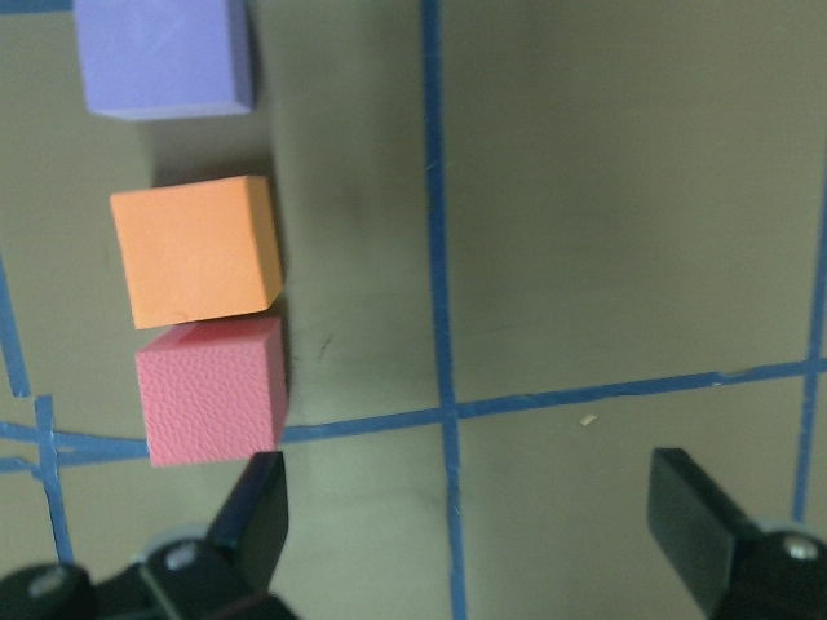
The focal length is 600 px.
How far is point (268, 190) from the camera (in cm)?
32.3
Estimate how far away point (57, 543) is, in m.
0.36
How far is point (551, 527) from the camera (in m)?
0.40
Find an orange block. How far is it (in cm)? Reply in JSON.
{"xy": [199, 251], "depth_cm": 26.9}
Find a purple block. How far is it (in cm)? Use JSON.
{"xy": [159, 58], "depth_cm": 24.7}
